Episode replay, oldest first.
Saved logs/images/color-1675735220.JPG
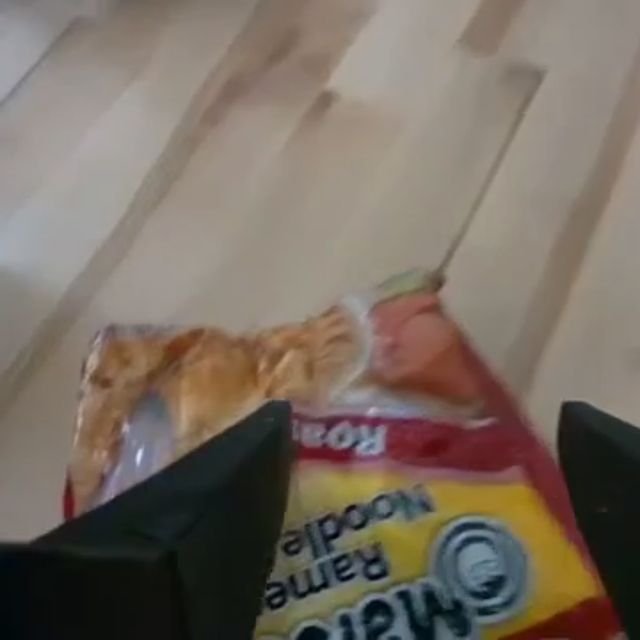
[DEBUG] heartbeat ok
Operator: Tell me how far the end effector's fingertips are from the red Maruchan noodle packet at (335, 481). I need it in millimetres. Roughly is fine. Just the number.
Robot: 36
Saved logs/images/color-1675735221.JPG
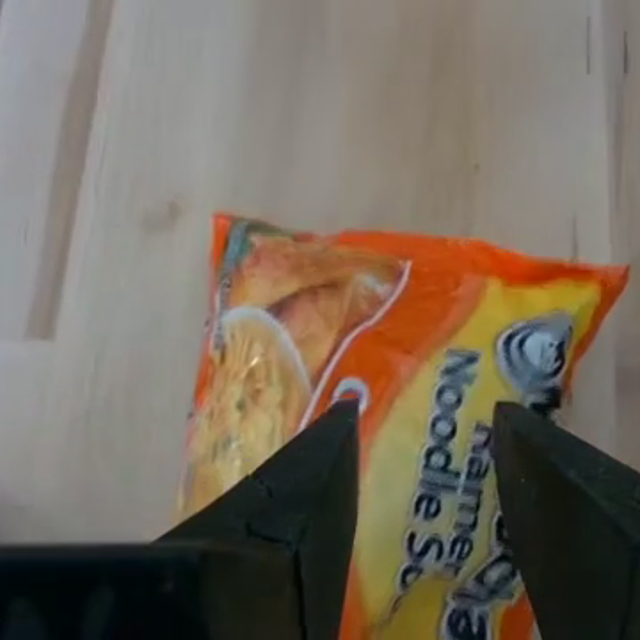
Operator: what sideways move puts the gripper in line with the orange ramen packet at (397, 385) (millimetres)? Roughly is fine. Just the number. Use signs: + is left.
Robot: 5
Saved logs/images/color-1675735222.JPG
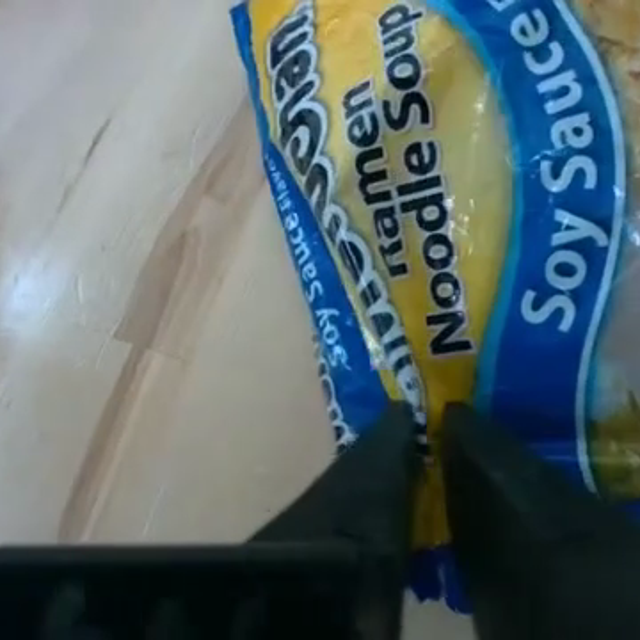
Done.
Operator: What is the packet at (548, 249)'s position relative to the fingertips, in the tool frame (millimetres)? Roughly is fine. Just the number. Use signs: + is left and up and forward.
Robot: -18, 35, -3
